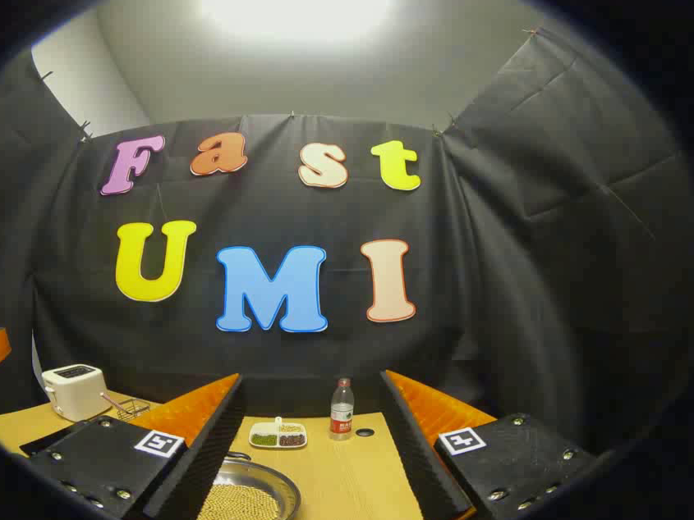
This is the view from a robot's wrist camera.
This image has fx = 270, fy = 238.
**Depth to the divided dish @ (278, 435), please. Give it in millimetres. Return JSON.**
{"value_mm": 559}

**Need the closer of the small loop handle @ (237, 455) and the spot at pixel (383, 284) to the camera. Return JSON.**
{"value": "small loop handle @ (237, 455)"}

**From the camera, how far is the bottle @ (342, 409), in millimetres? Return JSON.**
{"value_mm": 592}

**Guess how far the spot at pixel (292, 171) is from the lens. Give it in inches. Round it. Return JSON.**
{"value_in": 36}

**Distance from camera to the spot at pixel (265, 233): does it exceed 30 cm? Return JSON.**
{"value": true}

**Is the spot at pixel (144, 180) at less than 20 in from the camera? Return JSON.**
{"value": false}

